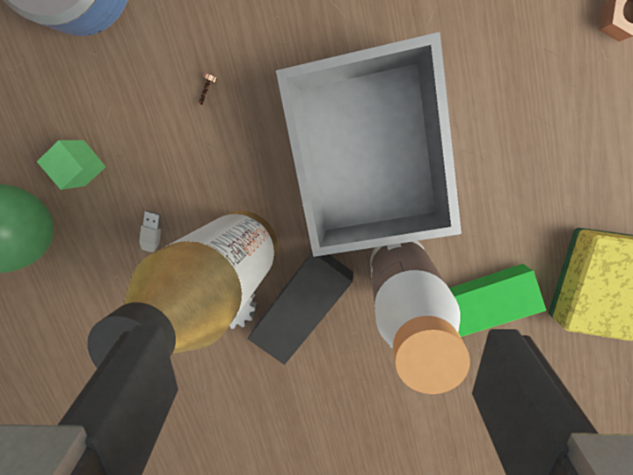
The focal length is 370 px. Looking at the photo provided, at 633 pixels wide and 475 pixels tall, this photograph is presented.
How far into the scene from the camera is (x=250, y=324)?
12.23 inches

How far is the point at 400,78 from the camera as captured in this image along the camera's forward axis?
0.249 m

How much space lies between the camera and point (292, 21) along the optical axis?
0.821 ft

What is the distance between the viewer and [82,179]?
0.281 m

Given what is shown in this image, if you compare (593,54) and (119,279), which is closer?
(593,54)

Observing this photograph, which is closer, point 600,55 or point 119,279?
point 600,55

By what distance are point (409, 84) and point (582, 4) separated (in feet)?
0.370

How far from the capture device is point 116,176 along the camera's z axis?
291mm

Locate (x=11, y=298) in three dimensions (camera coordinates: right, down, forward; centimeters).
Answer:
(-27.3, 5.5, 33.1)

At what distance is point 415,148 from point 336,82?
7.1 centimetres

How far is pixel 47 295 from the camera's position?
0.326m

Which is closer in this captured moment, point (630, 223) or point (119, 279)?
point (630, 223)

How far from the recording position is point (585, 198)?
25.7cm

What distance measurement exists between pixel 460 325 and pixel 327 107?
0.608ft

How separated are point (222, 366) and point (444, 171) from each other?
0.244m

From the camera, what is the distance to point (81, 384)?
346mm

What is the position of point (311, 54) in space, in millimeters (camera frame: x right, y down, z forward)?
(-3, -126, 254)
